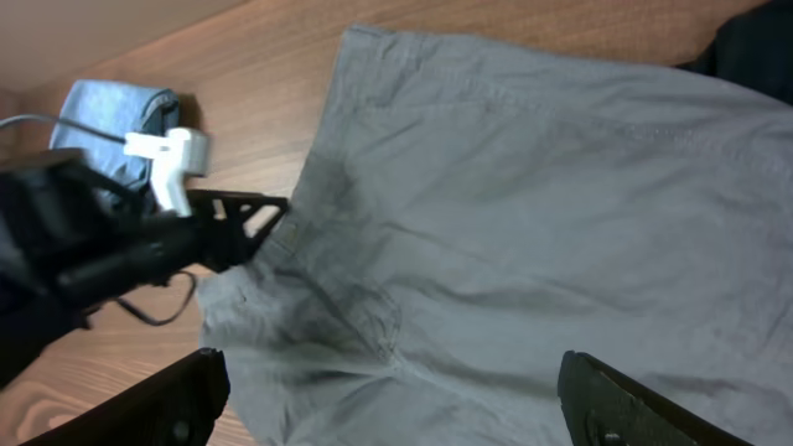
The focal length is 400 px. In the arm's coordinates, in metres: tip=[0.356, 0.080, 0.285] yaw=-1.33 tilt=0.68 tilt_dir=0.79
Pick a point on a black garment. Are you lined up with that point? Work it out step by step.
Black garment: at (747, 57)
Spot straight below the gripper: (521, 302)
Error right in the image ≈ 0.171 m
Error up in the image ≈ 0.185 m
Image right, in the arm's axes = (cos(yaw), sin(yaw)) = (cos(-1.33), sin(-1.33)) = (0.238, -0.971)
Image up, in the arm's axes = (-sin(yaw), cos(yaw)) = (0.971, 0.238)
Move = error right × image right + error up × image up = 0.171 × (0.238, -0.971) + 0.185 × (0.971, 0.238) = (0.220, -0.122) m
Goal = tip + move = (0.356, 0.080) + (0.220, -0.122) = (0.576, -0.042) m
Length of the move = √(0.220² + (-0.122)²) = 0.252 m
Lined up (within 0.02 m)? 0.252 ≥ 0.02, so no
